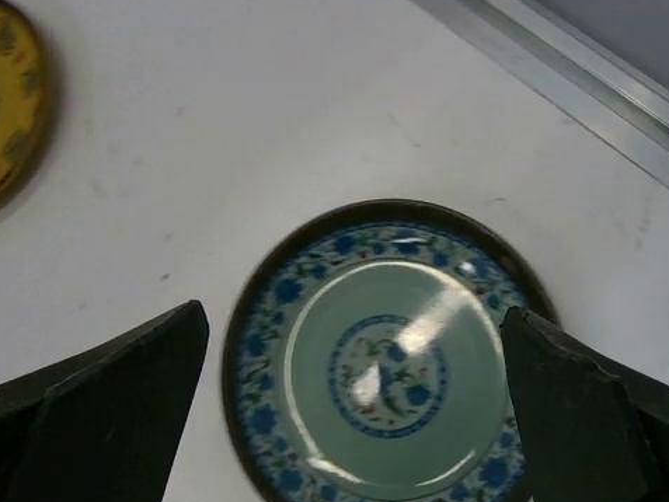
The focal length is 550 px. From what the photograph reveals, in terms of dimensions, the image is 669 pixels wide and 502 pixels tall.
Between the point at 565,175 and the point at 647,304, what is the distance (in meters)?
0.065

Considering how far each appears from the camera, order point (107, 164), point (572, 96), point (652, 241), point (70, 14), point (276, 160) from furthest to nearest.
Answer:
point (70, 14) > point (107, 164) > point (276, 160) > point (572, 96) > point (652, 241)

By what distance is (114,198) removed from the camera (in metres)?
0.311

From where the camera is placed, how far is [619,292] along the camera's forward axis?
222mm

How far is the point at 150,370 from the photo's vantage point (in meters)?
0.117

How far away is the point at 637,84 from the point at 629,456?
0.219 meters

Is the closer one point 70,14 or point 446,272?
point 446,272

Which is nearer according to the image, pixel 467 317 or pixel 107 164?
pixel 467 317

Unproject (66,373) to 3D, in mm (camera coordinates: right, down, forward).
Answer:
(-46, 21, 97)

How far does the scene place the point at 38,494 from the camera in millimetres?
80

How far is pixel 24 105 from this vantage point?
337 millimetres

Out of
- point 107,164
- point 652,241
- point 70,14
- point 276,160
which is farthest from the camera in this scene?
point 70,14

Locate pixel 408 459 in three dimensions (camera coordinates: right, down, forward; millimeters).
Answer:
(32, 89, 232)

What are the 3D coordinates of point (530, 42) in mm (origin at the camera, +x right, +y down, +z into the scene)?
(95, -100, 258)

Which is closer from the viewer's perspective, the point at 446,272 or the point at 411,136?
the point at 446,272

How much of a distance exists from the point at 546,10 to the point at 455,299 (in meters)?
0.150

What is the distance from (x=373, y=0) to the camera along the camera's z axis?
0.935 feet

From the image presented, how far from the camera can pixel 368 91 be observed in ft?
0.905

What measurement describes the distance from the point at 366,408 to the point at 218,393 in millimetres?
76

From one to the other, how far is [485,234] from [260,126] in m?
0.133

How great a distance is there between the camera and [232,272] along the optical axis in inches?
11.03

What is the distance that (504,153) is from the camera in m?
0.248

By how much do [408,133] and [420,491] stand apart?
0.533 ft
